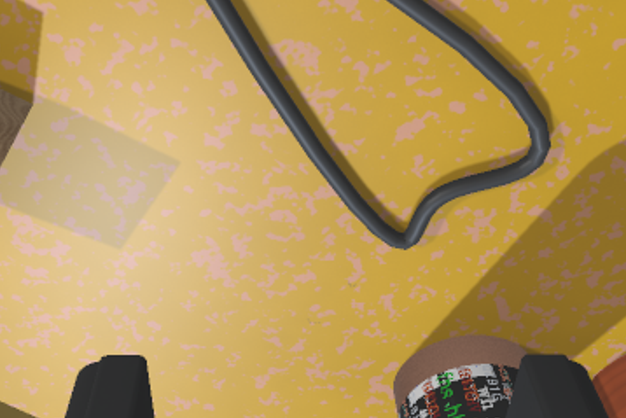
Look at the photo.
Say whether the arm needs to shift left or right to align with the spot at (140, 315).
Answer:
Left
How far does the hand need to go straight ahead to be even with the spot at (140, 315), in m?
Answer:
0.123 m
